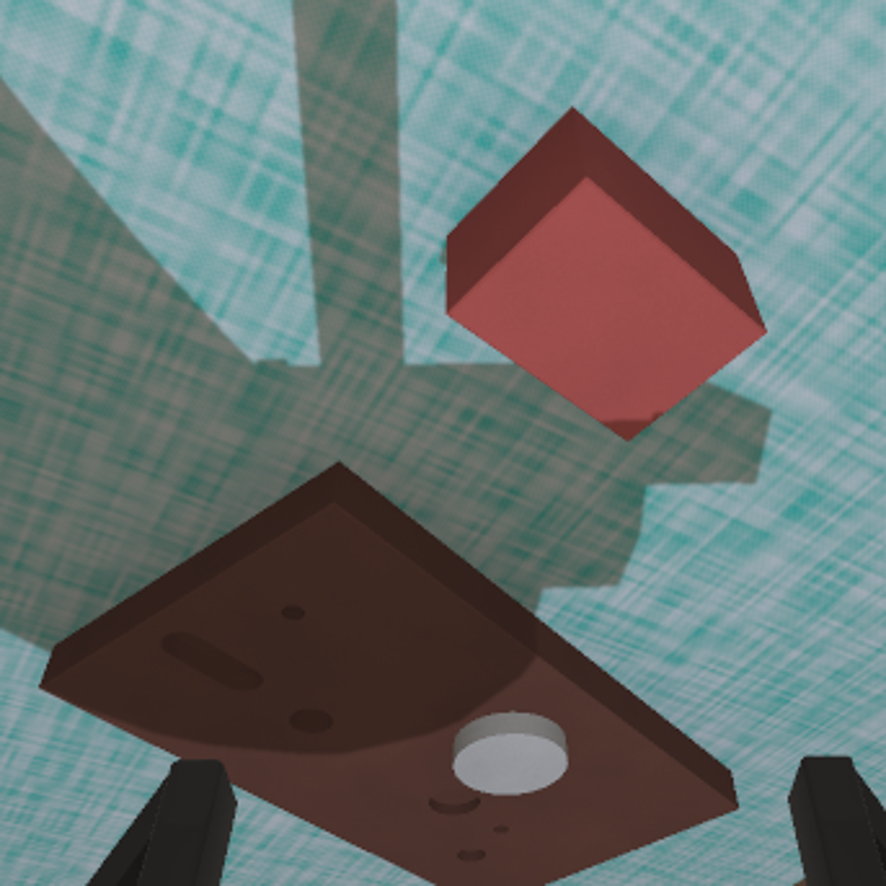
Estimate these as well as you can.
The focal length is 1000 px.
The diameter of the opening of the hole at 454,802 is 1.7 centimetres.
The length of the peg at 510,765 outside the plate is 0.7 centimetres.
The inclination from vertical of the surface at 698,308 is 90 degrees.
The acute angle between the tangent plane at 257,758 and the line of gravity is 90 degrees.
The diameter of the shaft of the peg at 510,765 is 3.4 centimetres.
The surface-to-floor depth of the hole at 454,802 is 0.4 centimetres.
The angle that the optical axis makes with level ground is 48 degrees.
